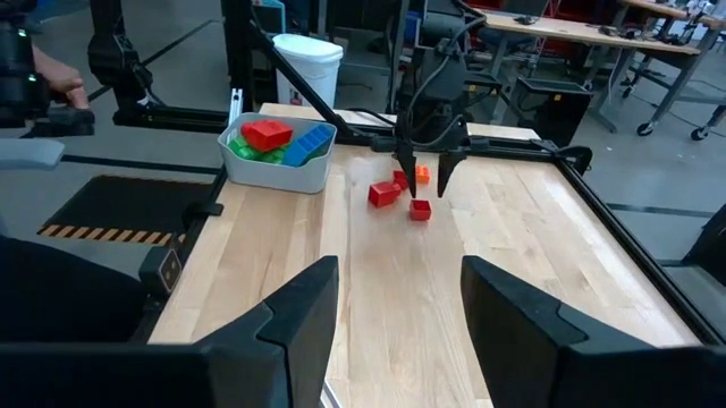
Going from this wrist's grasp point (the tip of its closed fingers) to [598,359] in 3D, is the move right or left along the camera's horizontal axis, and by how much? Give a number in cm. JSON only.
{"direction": "right", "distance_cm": 2.2}

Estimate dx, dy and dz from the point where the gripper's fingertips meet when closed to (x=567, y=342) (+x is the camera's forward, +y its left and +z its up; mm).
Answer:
(-50, -22, -4)

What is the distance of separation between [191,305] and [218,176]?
0.293 meters

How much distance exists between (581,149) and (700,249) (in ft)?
5.631

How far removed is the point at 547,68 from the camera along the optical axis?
3894mm

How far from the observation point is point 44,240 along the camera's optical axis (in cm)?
158.5

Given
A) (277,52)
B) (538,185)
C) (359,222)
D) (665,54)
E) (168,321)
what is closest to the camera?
(168,321)

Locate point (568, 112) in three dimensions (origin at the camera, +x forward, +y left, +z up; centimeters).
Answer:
(249.8, -139.7, 63.2)

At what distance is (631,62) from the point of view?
11.971 ft

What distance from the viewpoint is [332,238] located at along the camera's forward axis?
1.922 ft

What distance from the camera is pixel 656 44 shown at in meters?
2.991

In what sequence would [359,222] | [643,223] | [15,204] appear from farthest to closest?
[643,223]
[15,204]
[359,222]

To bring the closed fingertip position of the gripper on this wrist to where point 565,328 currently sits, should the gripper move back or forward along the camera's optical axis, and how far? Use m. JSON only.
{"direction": "back", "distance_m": 0.045}

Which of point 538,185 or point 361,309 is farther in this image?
point 538,185

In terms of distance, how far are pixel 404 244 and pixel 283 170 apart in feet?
0.794

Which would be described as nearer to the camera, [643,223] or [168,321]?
[168,321]

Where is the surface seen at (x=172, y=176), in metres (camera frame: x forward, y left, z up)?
(2.073, 1.083, 0.164)

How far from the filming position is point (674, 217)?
2.286m

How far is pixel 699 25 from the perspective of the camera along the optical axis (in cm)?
309.6

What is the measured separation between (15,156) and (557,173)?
120.9 centimetres

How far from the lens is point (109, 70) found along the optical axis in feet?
2.355

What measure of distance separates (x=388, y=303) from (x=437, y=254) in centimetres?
13.0

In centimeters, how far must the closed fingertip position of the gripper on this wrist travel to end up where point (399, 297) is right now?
41.4

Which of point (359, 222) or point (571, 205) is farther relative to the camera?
point (571, 205)

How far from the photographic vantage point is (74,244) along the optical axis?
1.582 meters

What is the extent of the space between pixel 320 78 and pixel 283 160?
179.3 centimetres

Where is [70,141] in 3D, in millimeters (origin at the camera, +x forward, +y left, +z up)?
(2277, 1837, 401)
